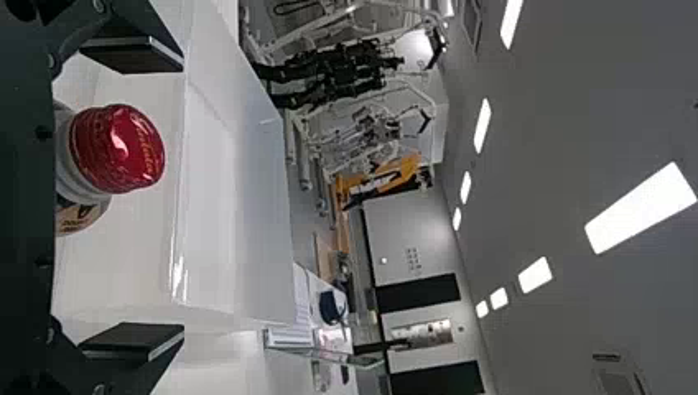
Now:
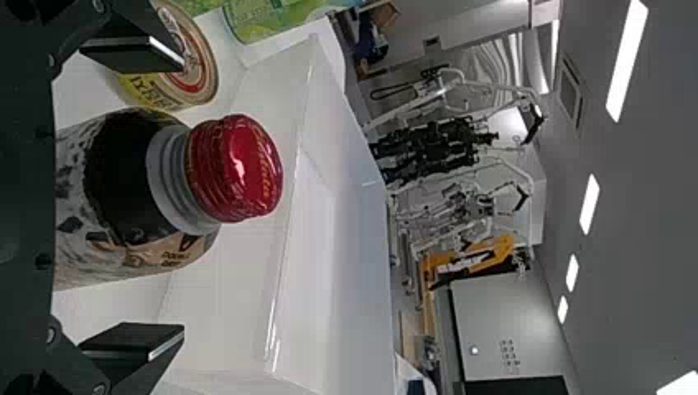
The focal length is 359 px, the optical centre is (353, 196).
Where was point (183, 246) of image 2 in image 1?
[81, 214]
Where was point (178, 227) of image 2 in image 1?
[74, 201]
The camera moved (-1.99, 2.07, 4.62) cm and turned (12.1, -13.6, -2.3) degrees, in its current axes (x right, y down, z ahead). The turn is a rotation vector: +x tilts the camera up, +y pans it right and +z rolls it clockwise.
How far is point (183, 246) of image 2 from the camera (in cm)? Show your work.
Same point in image 1: (81, 214)
Lens distortion: small
Corrected for the turn = (81, 214) rotated by (-12.1, 13.6, 2.3) degrees = (189, 276)
Disparity in y = 276 - 246 = 30 px
Pixels from centre = 276 - 196 = 80 px
Depth = (focal length * move down - pixels from centre * move ahead) / disparity = (359 * 2.07 - 80 * 4.62) / 30 = (743.13 - 369.6) / 30 = 373.53 / 30 = 12.5 cm
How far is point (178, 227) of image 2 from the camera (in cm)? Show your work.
Same point in image 1: (74, 201)
Lens distortion: small
Corrected for the turn = (74, 201) rotated by (-12.1, 13.6, 2.3) degrees = (186, 264)
Disparity in y = 264 - 227 = 37 px
Pixels from centre = 264 - 196 = 68 px
Depth = (focal length * move down - pixels from centre * move ahead) / disparity = (359 * 2.07 - 68 * 4.62) / 37 = (743.13 - 314.16) / 37 = 428.97 / 37 = 11.6 cm
